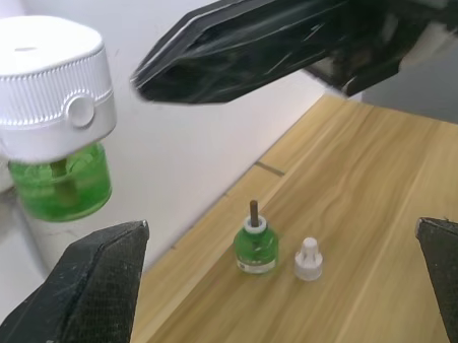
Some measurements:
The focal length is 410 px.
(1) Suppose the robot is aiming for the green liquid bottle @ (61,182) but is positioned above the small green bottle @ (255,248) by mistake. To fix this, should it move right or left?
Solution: left
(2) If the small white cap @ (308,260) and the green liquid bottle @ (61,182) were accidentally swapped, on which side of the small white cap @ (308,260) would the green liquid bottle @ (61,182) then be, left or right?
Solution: right
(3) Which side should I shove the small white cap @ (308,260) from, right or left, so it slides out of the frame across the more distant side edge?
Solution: right
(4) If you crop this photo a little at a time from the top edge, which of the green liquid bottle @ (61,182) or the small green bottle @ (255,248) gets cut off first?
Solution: the green liquid bottle
